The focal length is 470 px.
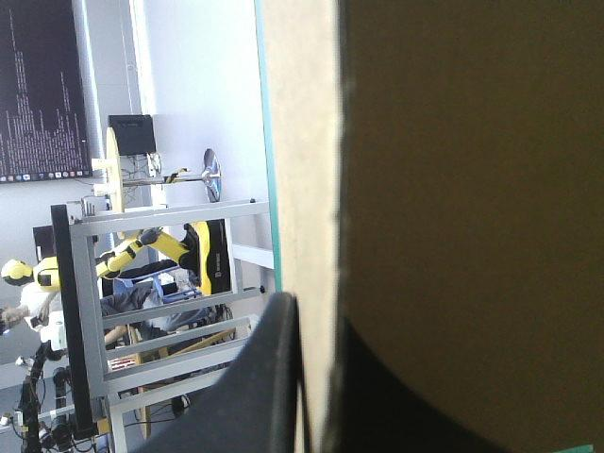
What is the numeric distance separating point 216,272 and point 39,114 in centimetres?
324.2

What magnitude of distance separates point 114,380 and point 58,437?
0.335 m

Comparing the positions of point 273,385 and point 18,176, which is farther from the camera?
point 18,176

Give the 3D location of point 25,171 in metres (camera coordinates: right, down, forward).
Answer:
(-2.876, -0.338, 4.984)

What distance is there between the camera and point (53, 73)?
200.00 inches

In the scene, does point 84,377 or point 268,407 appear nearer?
point 268,407

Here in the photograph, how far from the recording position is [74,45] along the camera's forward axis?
5180 millimetres

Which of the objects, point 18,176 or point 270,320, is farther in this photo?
point 18,176

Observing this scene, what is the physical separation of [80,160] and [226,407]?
5.670 m

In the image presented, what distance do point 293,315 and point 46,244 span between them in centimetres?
552.6

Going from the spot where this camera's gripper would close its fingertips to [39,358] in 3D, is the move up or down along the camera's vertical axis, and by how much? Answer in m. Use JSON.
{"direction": "down", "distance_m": 0.540}

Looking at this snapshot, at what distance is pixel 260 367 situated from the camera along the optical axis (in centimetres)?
8.1

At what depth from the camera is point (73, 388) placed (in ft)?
4.927

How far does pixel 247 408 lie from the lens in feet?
0.227

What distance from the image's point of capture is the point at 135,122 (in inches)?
192.06

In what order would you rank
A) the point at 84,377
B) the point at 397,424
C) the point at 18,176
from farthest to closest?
the point at 18,176
the point at 84,377
the point at 397,424

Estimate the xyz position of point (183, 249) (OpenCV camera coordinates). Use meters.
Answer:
(-0.846, 0.343, 3.449)

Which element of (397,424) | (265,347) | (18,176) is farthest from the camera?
(18,176)

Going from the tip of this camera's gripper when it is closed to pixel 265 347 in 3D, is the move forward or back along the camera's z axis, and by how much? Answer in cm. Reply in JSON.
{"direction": "back", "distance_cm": 3.2}

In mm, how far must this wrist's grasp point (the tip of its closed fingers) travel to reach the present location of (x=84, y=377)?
1650

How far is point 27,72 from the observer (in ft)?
16.357

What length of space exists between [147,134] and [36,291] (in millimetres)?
2151

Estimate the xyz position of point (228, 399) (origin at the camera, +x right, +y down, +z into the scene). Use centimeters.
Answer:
(-1.1, 3.0, 7.2)

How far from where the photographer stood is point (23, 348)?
3.785 meters

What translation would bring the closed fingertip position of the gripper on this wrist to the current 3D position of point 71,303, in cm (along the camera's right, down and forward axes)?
(-73.8, 29.4, 140.9)

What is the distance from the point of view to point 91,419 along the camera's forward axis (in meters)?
1.522

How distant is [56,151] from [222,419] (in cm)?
570.4
